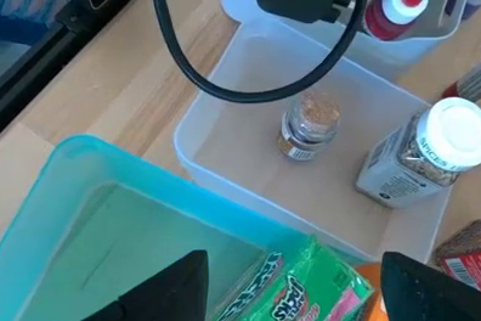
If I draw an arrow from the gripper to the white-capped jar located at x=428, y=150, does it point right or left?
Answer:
right
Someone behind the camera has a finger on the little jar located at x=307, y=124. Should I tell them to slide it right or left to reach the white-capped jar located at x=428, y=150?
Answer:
right
